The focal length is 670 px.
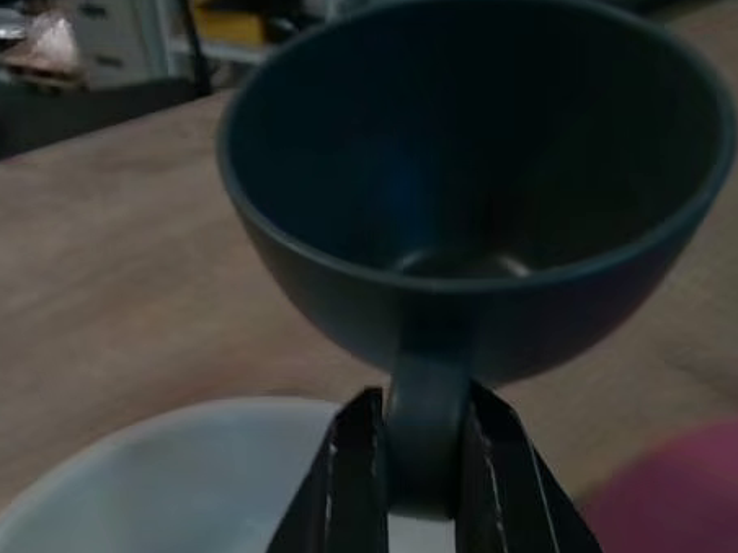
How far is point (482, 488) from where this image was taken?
8.1 cm

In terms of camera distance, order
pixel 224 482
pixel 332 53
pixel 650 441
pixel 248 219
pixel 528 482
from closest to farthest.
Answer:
1. pixel 528 482
2. pixel 248 219
3. pixel 332 53
4. pixel 224 482
5. pixel 650 441

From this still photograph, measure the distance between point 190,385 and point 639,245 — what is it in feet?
0.644

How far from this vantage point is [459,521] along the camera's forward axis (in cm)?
9.0

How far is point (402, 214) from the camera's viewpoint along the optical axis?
17.0cm

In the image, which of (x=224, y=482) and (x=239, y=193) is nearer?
(x=239, y=193)

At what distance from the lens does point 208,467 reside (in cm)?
17.4

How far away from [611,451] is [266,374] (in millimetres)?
127

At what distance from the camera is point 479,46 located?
0.151 metres

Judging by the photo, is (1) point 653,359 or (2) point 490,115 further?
(1) point 653,359

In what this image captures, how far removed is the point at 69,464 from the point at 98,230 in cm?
18.6

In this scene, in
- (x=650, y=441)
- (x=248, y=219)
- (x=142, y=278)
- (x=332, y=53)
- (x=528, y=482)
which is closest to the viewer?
(x=528, y=482)

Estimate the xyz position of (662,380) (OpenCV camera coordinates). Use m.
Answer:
(0.109, 0.039, 0.249)

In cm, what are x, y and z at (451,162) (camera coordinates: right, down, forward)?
(2.0, -2.8, 16.6)

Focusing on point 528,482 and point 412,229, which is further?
point 412,229

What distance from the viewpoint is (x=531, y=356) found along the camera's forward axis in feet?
0.349

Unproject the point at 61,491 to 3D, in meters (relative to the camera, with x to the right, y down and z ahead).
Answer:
(-0.077, 0.054, 0.162)

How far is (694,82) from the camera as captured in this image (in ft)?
0.377

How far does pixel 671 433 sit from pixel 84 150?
34.6 cm

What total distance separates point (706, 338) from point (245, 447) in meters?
0.191

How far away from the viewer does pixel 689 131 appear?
4.55 inches

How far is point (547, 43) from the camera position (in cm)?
14.4

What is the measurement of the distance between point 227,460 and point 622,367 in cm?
15.7
